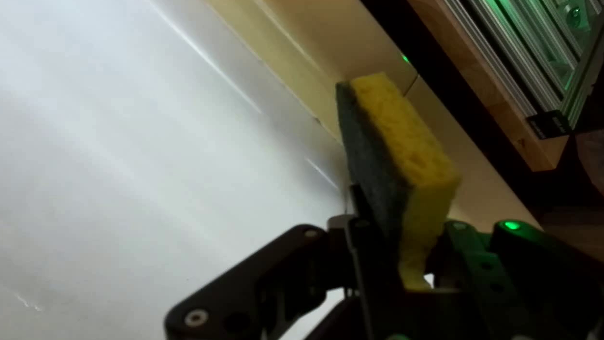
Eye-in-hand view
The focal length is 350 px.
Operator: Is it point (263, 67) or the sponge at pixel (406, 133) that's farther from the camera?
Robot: point (263, 67)
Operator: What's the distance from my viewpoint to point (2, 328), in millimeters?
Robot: 250
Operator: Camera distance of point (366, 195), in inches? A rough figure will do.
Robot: 5
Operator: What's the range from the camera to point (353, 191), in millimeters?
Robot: 158
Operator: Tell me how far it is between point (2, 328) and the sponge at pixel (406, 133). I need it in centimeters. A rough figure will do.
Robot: 31
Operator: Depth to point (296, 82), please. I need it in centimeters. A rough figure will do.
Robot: 18
